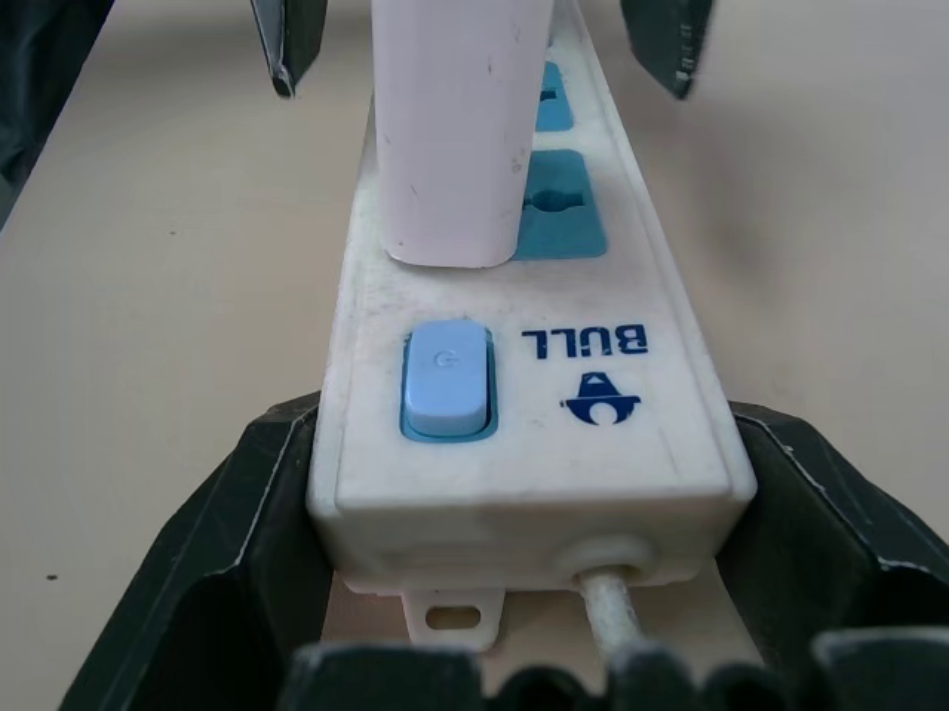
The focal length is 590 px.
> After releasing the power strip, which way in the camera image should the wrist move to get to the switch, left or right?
left
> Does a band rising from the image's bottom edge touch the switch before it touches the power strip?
no
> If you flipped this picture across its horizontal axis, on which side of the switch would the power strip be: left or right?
right
